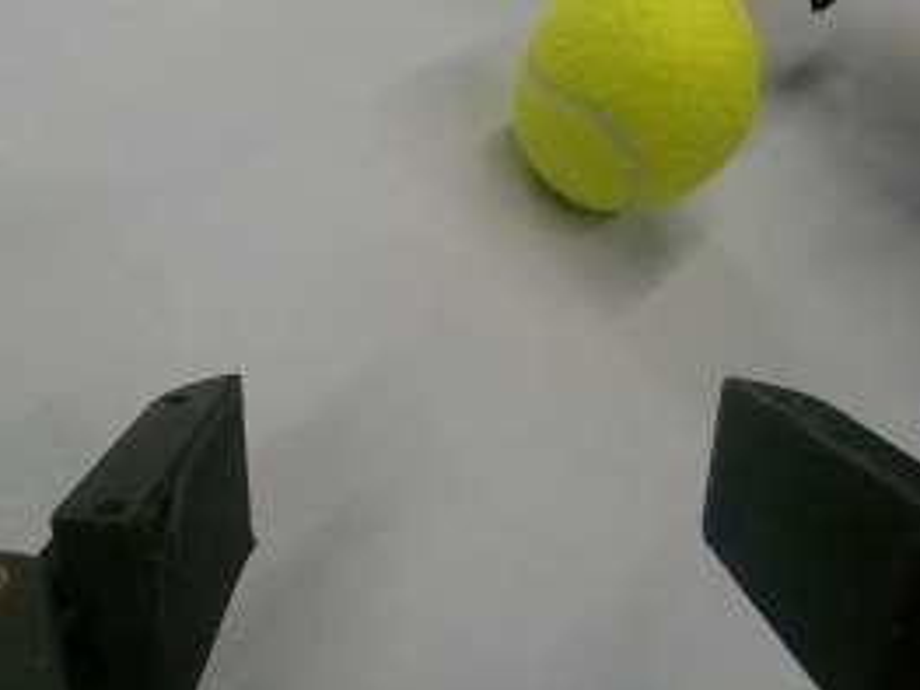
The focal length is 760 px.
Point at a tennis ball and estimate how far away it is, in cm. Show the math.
Pixel: (638, 92)
Edges: (515, 106), (757, 106)
Span in the image = 757 − 515 = 242 px
Real span ≈ 6.2 cm
Depth = focal length × real span ÷ span in the image = 760 × 6.2 ÷ 242 = 19.5 cm
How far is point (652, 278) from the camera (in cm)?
23.1
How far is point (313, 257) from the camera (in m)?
0.190
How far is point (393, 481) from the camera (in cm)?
16.8
